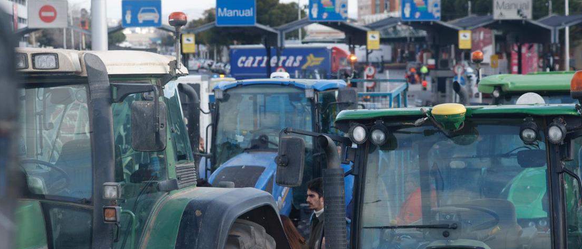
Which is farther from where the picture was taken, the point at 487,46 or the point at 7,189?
the point at 487,46

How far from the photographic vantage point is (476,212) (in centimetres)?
443

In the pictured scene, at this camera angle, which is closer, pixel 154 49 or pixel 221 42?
pixel 154 49

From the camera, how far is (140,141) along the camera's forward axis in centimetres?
453

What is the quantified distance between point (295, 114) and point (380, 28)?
98.4ft

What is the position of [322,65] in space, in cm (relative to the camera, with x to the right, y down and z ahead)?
(183, -345, 4783)

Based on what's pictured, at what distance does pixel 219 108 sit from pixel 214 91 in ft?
0.90

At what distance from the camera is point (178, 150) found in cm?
545

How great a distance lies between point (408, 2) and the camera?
39147mm

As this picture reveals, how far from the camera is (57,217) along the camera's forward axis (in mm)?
4856

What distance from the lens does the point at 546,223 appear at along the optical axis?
4359mm

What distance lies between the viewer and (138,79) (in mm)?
5097

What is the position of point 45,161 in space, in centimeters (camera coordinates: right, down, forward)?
(-142, 21, 471)

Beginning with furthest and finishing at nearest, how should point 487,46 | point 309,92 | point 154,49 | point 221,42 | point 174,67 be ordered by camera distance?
point 221,42
point 487,46
point 154,49
point 309,92
point 174,67

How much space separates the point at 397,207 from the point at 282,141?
75cm

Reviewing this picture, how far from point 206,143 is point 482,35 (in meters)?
46.7

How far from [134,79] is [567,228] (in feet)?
8.76

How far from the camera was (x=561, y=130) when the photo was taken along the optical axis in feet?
13.9

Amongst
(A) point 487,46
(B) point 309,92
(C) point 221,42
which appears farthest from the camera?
(C) point 221,42

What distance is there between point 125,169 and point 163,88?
0.59 metres

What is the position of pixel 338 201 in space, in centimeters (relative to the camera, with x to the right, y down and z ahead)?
(27, 43, 460)

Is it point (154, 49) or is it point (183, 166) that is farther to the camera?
point (154, 49)

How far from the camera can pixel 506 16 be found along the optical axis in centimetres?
3856
